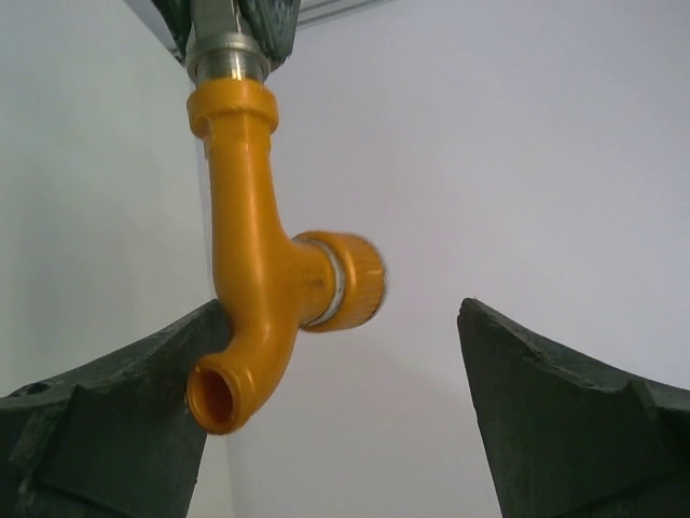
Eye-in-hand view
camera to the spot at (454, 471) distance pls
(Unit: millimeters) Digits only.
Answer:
647
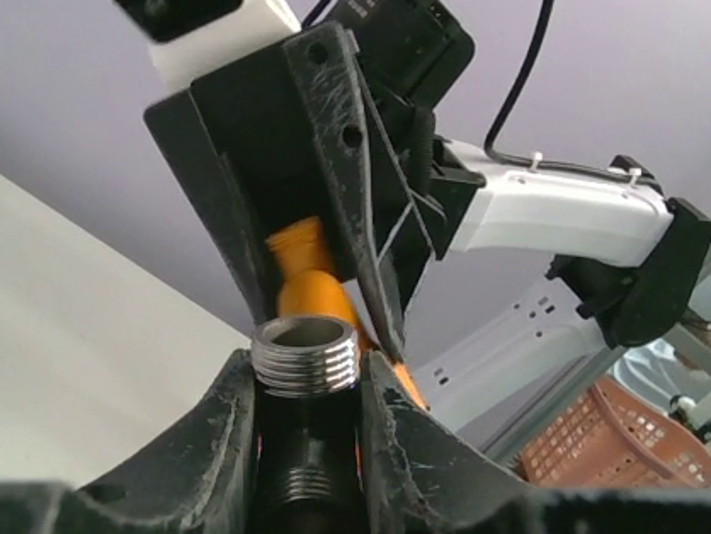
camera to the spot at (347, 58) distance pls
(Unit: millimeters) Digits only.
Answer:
238
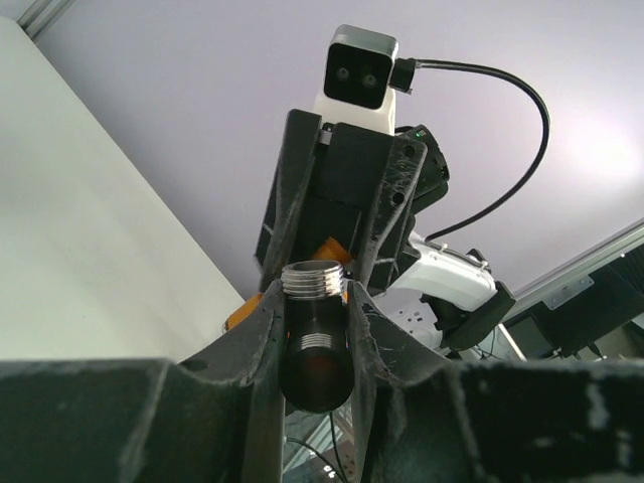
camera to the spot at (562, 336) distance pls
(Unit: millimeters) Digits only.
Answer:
876
